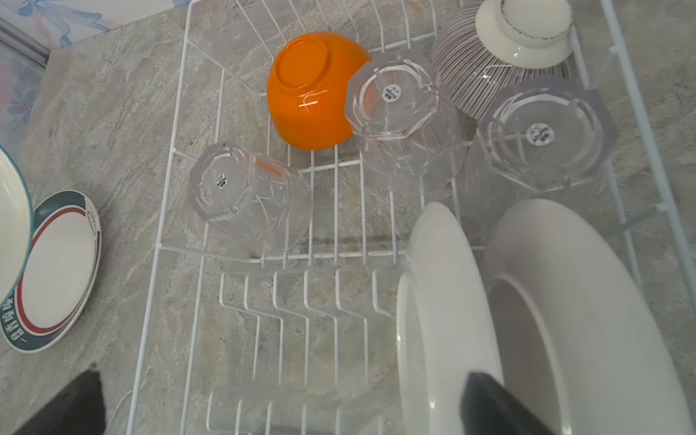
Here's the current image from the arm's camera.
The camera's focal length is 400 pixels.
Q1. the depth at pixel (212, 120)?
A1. ~18.9 inches

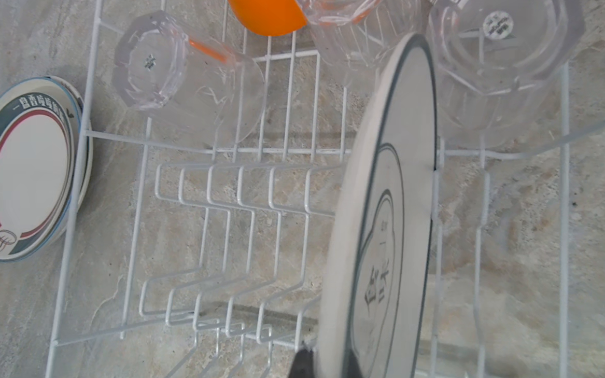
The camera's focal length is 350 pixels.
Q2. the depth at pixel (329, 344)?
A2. ~3.0 inches

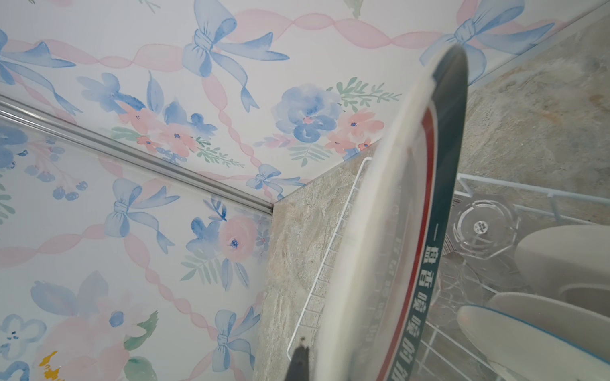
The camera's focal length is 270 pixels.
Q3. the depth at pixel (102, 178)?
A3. ~26.7 inches

